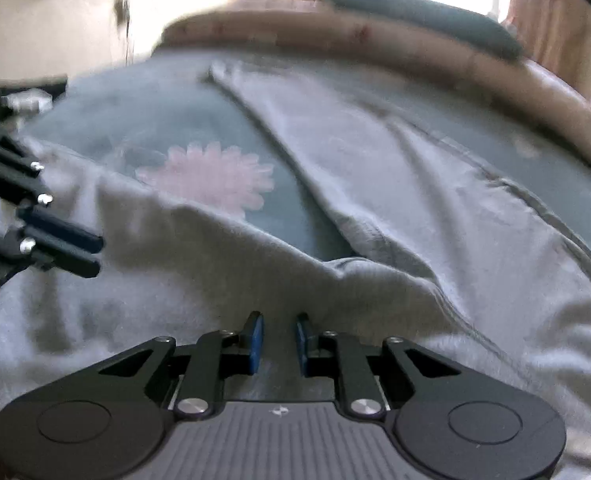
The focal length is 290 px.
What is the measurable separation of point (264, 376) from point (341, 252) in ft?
0.341

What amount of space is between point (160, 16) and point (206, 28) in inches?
36.17

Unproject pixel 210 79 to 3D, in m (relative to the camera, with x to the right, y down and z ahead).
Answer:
(-0.171, -0.336, 0.529)

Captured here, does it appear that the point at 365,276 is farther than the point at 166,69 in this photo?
No

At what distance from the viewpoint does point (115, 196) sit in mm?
214

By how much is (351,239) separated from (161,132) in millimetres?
296

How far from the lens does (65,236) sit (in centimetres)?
12.4

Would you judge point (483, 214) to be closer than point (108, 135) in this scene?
Yes

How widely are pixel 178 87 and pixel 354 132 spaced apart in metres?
0.392

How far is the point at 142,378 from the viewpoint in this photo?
59mm

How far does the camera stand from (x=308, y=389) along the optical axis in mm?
114

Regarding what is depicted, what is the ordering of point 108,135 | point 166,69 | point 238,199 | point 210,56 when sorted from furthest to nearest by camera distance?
1. point 210,56
2. point 166,69
3. point 108,135
4. point 238,199

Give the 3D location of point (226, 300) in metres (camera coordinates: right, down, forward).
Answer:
(-0.035, 0.031, 0.146)

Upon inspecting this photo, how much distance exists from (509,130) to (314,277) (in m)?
0.622

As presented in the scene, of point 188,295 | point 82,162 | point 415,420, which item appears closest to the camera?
point 415,420

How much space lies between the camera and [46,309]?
14.5 centimetres

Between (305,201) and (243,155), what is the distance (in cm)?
10.3

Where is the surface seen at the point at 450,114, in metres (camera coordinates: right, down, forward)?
(0.293, -0.240, 0.466)

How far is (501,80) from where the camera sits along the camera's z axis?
0.546 metres

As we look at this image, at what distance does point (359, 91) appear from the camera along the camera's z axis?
19.14 inches

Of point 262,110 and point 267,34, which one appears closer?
point 262,110

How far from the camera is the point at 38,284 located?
16.0 centimetres

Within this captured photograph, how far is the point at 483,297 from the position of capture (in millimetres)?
164
